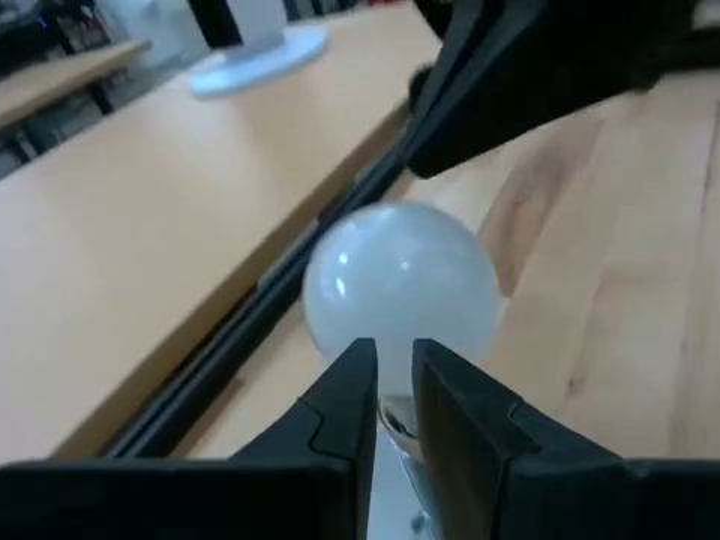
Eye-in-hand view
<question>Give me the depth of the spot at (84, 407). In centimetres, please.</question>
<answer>33.1</answer>
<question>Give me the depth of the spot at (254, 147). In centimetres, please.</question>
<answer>62.5</answer>
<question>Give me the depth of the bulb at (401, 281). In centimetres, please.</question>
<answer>12.4</answer>
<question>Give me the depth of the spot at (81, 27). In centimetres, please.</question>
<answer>225.3</answer>
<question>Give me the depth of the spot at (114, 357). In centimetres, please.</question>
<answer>36.4</answer>
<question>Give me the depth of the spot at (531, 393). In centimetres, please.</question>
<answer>25.3</answer>
